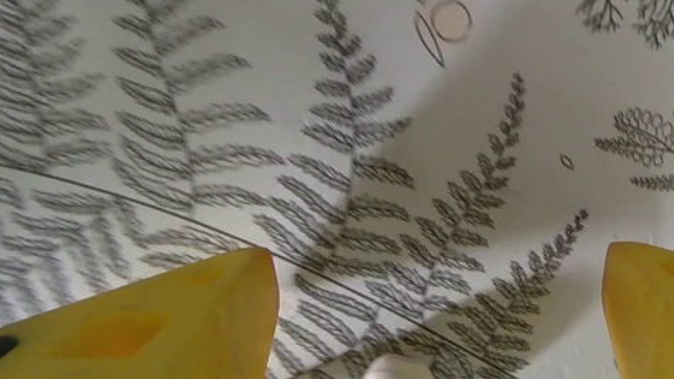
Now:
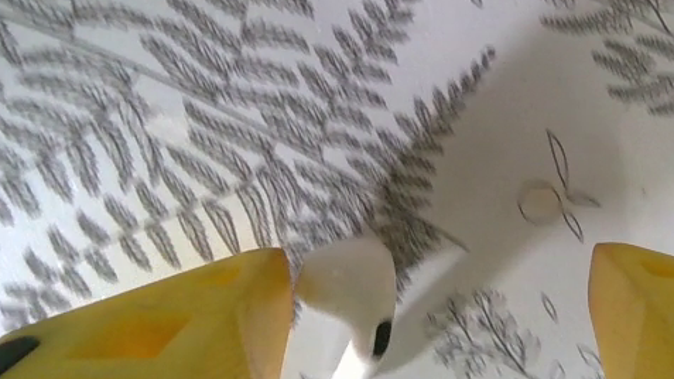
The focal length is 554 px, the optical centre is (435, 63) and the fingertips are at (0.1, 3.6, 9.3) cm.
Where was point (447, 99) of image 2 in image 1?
[542, 260]
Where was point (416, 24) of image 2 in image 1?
[510, 190]
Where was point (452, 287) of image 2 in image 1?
out of view
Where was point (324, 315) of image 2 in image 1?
out of view
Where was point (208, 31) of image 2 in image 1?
[315, 206]
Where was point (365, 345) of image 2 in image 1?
out of view
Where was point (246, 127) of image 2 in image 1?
[351, 295]
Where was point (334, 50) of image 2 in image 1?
[433, 218]
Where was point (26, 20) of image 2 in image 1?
[151, 201]
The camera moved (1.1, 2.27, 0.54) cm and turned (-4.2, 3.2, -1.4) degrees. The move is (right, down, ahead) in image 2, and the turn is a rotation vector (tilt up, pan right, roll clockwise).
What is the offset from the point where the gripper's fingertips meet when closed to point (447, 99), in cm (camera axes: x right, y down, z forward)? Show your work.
Same point in image 1: (542, 260)
Lens distortion: small
Corrected for the turn = (542, 260) rotated by (4.2, -3.2, 1.4) degrees = (504, 216)
Disparity in y = 216 - 99 = 117 px
Pixels from centre = 216 - 63 = 153 px
Depth = (focal length * move down - pixels from centre * move ahead) / disparity = (554 * 2.27 - 153 * 0.54) / 117 = (1257.58 - 82.62) / 117 = 1174.96 / 117 = 10.0 cm
Right of the camera = (x - centre x) * depth / focal length = (447 - 435) * 10.0 / 554 = 0.2 cm
Down from the camera = (y - centre y) * depth / focal length = (99 - 63) * 10.0 / 554 = 0.6 cm
Offset = (right, down, depth) - fingertips = (0.2, 0.6, 10.0) - (0.1, 3.6, 9.3) = (0.1, -3.0, 0.7) cm
Between the fingers? no
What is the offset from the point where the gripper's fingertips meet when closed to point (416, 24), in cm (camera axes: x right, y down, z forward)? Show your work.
Same point in image 1: (510, 190)
Lens distortion: small
Corrected for the turn = (510, 190) rotated by (4.2, -3.2, 1.4) degrees = (475, 149)
Disparity in y = 149 - 24 = 125 px
Pixels from centre = 149 - 63 = 86 px
Depth = (focal length * move down - pixels from centre * move ahead) / disparity = (554 * 2.27 - 86 * 0.54) / 125 = (1257.58 - 46.44) / 125 = 1211.14 / 125 = 9.7 cm
Right of the camera = (x - centre x) * depth / focal length = (416 - 435) * 9.7 / 554 = -0.3 cm
Down from the camera = (y - centre y) * depth / focal length = (24 - 63) * 9.7 / 554 = -0.7 cm
Offset = (right, down, depth) - fingertips = (-0.3, -0.7, 9.7) - (0.1, 3.6, 9.3) = (-0.4, -4.3, 0.4) cm
Between the fingers? no
